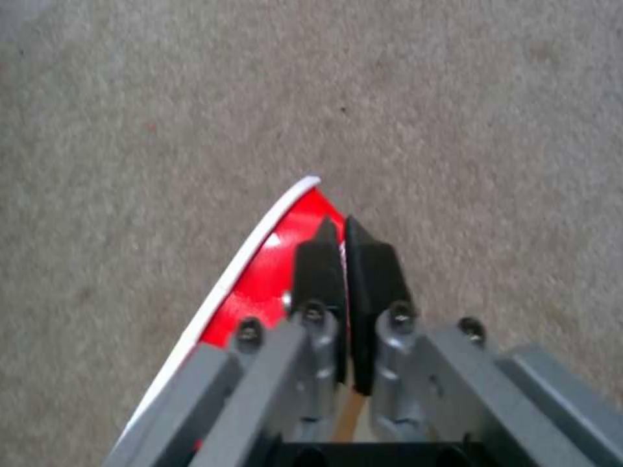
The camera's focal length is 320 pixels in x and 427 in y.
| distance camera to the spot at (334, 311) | 3.7 inches |
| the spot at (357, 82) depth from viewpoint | 6.9 inches |
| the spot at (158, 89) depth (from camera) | 6.9 inches |
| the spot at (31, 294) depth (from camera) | 6.0 inches |
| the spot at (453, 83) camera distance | 6.8 inches |
